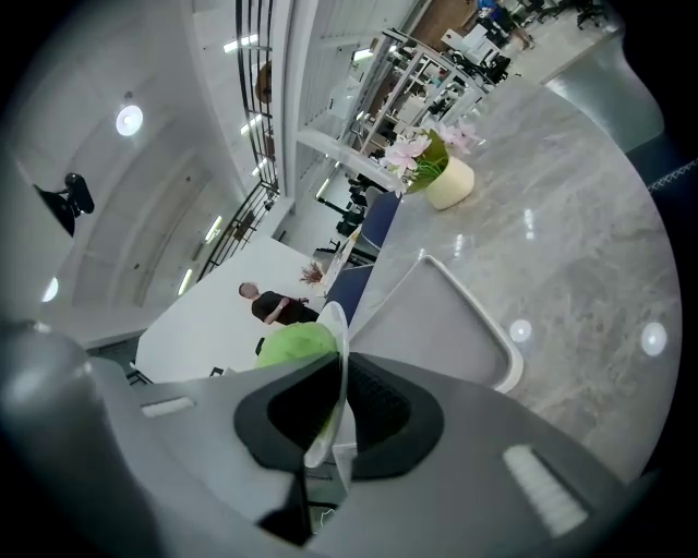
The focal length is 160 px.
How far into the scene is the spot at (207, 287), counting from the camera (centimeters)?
255.8 cm
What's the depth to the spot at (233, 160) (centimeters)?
392.4 cm
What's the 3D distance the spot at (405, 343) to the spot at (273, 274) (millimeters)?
2999 mm
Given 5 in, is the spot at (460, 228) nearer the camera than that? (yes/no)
no
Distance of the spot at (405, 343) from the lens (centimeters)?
27.1 cm
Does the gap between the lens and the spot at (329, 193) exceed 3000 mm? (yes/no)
yes
